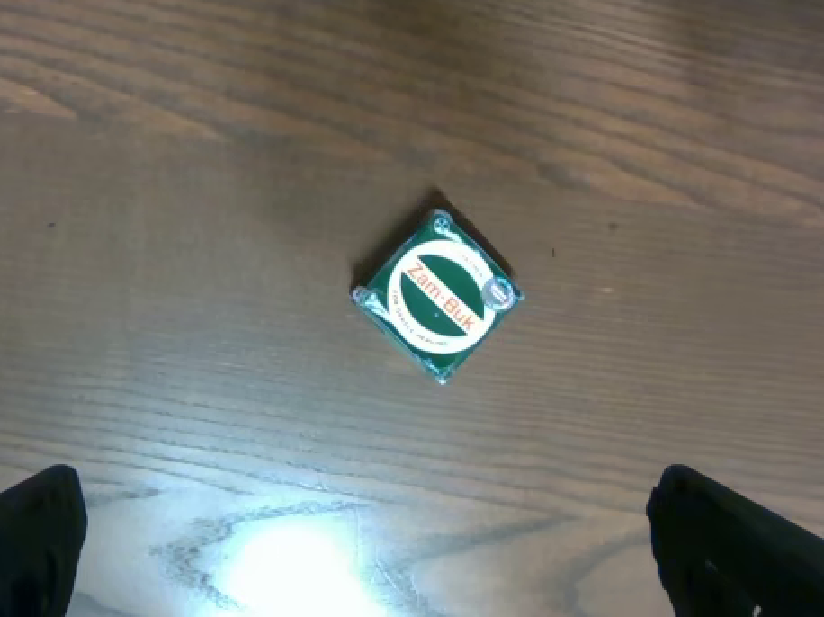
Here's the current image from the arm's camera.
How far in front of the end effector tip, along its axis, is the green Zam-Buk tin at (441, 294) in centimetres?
19.0 centimetres
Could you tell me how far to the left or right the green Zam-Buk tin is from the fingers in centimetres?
3.8 centimetres to the right
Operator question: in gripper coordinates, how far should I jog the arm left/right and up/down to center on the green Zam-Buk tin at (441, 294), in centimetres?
3.8 centimetres to the right; 5.5 centimetres down
